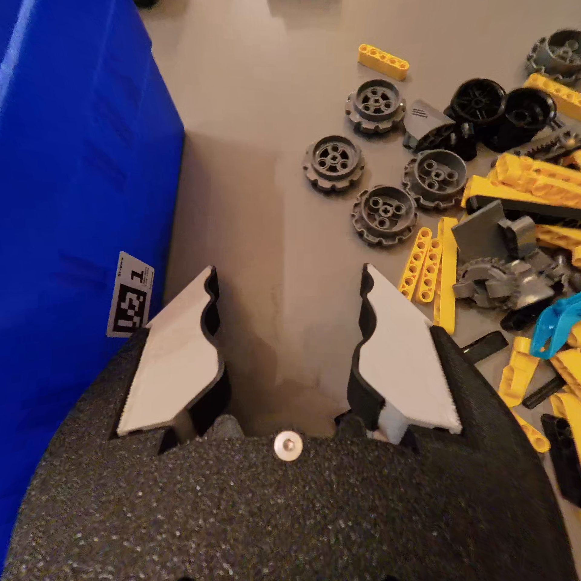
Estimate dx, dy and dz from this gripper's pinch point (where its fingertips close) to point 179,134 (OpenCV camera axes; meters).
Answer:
(-0.078, -0.095, 0.017)

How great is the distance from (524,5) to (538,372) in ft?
0.902

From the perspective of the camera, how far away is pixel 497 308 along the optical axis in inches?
5.11

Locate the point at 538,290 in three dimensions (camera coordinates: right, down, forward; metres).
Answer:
(0.129, 0.000, 0.126)

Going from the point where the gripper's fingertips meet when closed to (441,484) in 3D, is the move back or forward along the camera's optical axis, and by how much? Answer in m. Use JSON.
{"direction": "back", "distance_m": 0.106}

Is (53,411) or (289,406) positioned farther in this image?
(289,406)

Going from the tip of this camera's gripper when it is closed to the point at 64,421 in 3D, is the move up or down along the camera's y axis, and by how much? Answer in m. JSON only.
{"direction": "down", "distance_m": 0.047}

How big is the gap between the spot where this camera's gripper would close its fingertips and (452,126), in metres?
0.135

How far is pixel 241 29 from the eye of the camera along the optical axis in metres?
0.201

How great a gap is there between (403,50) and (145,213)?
0.225 meters

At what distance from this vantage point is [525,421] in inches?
5.04

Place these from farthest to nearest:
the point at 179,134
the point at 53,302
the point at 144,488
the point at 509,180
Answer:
the point at 179,134, the point at 509,180, the point at 53,302, the point at 144,488

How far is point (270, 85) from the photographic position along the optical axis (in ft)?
0.613

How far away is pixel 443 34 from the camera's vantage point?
18.8 centimetres

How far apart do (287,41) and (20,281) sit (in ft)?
0.806

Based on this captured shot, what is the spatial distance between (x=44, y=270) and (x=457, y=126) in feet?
0.716

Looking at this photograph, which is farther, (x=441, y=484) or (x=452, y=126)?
(x=452, y=126)

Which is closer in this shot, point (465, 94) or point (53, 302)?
point (53, 302)

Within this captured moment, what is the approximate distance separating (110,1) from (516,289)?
21.7cm

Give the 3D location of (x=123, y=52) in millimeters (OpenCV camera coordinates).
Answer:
(-74, -106, 109)

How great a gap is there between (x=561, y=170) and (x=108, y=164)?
0.233 metres

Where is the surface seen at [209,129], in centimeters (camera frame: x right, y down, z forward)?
(-6.0, -12.0, 18.2)

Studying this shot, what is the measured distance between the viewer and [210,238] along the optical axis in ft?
0.534

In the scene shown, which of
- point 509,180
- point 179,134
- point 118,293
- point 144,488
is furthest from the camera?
point 179,134

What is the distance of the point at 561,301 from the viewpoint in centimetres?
12.3

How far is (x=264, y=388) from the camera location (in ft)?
0.461

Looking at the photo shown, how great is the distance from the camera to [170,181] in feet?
0.524
